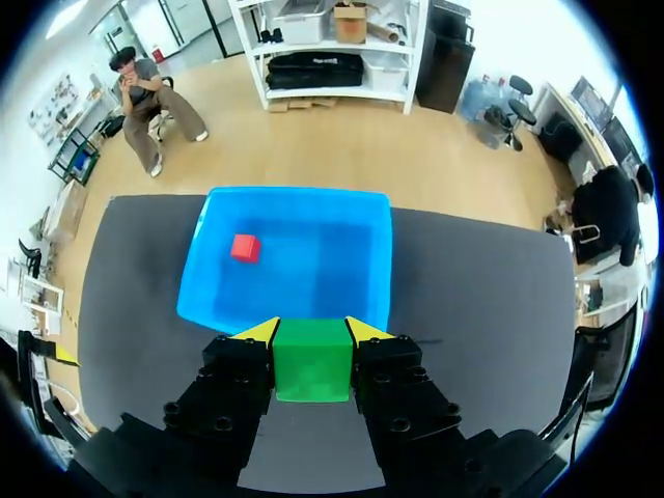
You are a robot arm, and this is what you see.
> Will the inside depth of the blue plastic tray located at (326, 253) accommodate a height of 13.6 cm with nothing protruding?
No.
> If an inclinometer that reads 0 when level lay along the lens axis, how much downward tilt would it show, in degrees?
71°.
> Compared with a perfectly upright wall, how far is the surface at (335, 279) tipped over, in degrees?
89°.
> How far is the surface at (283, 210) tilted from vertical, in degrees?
8°.
